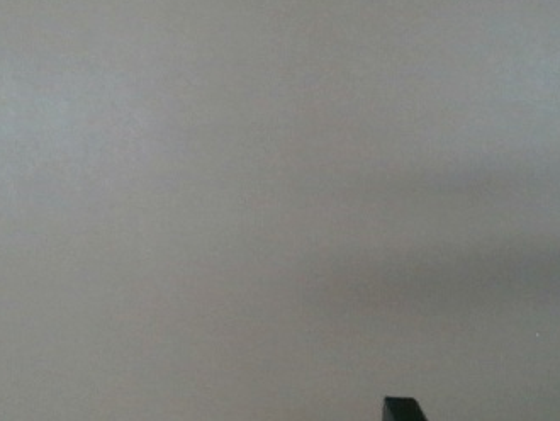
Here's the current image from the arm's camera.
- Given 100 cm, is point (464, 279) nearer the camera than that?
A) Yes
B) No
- A
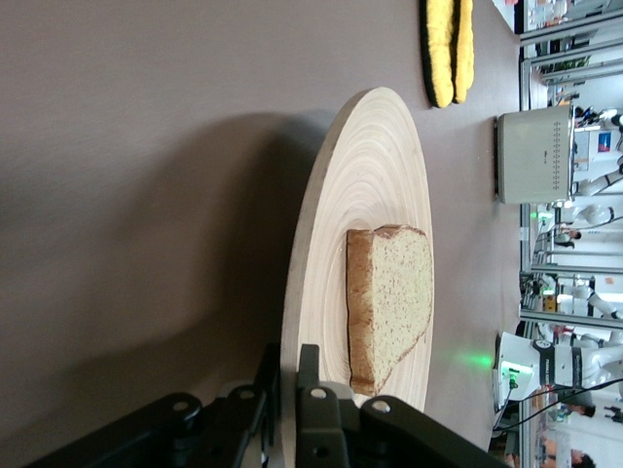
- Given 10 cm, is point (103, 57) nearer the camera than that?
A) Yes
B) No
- B
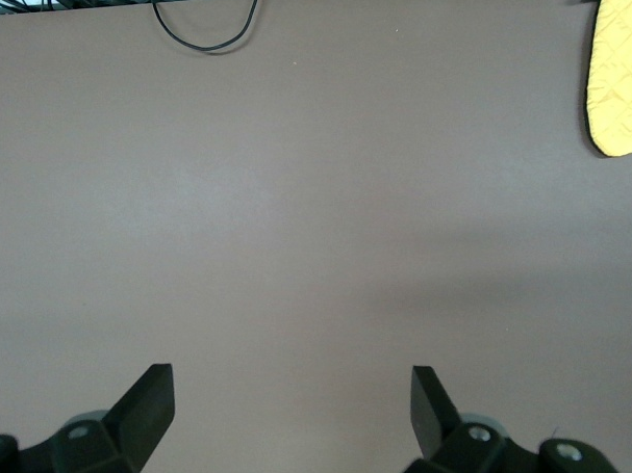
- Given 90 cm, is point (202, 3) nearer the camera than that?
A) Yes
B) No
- A
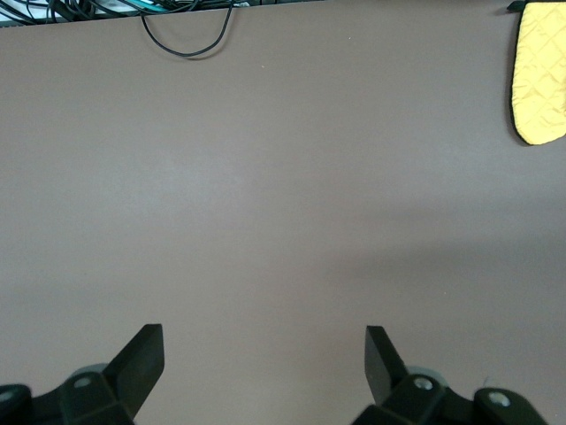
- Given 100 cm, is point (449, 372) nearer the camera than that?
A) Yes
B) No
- A
